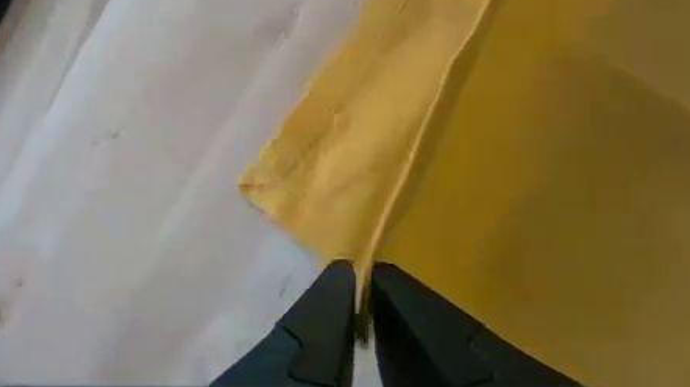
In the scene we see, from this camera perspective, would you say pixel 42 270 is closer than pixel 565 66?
No

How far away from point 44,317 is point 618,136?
0.836 feet

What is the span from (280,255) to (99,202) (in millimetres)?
94

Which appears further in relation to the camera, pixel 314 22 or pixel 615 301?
pixel 314 22

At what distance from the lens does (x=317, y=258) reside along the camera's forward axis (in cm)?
19.6

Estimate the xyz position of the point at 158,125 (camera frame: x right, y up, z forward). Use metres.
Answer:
(-0.084, 0.030, 0.222)

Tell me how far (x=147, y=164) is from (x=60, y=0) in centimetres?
9.7

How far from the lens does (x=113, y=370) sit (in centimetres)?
22.3

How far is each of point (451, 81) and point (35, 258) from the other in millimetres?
210

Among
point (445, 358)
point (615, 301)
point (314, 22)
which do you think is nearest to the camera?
point (445, 358)

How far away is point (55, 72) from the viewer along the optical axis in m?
0.24

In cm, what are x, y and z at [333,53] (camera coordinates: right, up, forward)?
(-0.5, 5.6, 20.2)

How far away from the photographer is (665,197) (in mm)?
161

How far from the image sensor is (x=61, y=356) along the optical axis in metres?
0.23

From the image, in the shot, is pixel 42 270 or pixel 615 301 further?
pixel 42 270

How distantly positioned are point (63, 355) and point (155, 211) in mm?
86

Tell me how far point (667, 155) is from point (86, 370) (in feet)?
0.81

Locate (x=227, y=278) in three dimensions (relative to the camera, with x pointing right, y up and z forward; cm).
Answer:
(-5.0, -3.6, 21.0)

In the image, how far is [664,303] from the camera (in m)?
0.16

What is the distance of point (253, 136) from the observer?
0.687ft

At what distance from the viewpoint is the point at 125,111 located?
0.743 feet

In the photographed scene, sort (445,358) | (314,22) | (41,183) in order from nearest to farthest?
(445,358)
(314,22)
(41,183)

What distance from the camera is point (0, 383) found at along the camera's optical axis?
0.24 metres
